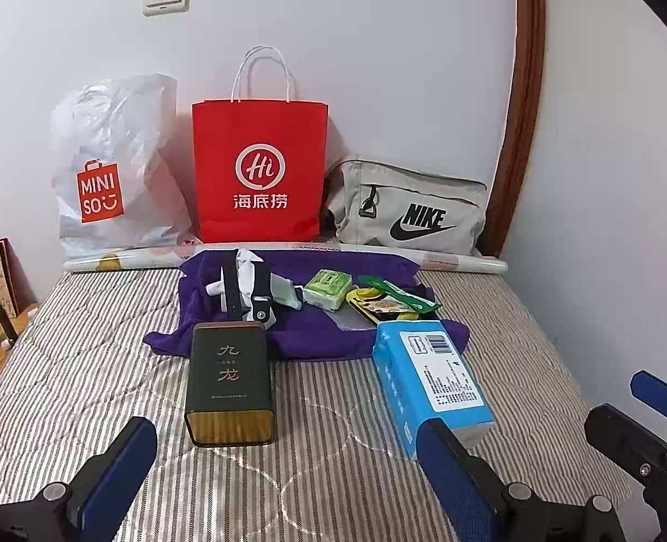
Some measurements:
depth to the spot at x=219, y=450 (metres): 0.275
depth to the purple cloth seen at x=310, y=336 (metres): 0.387
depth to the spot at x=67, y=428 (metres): 0.247
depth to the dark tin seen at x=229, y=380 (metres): 0.279
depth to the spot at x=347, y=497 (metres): 0.257
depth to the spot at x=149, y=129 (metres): 0.451
